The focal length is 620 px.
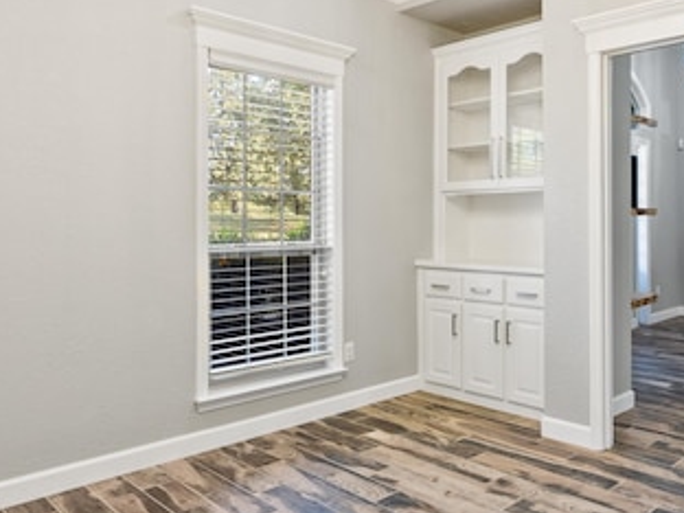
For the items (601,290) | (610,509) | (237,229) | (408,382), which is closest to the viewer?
(610,509)

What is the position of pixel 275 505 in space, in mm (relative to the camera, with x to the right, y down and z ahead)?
(-265, 1094, 2892)

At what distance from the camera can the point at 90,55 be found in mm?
3237

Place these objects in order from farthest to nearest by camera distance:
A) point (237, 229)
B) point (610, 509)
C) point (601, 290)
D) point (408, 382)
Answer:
point (408, 382)
point (237, 229)
point (601, 290)
point (610, 509)

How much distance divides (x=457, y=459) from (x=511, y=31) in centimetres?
272

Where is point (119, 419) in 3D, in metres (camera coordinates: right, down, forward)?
(-1.05, 0.80, 3.38)

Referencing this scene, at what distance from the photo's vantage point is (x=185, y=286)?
3.54m

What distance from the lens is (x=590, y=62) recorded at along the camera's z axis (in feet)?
10.3

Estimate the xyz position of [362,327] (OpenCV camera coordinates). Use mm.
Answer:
(171, 477, 4271)

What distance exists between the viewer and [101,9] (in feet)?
10.7

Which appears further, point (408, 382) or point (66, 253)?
point (408, 382)

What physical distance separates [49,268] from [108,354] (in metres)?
0.49

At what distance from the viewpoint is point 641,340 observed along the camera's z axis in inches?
234

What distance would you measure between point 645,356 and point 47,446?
4592 millimetres

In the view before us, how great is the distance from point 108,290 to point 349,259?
145 cm

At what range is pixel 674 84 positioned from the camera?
7185 millimetres

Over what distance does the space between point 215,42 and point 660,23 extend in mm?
2337

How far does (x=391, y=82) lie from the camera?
14.2 ft

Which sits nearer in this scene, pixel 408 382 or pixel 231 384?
pixel 231 384

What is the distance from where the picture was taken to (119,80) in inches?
130

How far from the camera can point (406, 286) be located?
177 inches

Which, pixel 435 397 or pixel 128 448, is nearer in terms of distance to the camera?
pixel 128 448

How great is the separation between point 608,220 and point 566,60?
0.92 metres
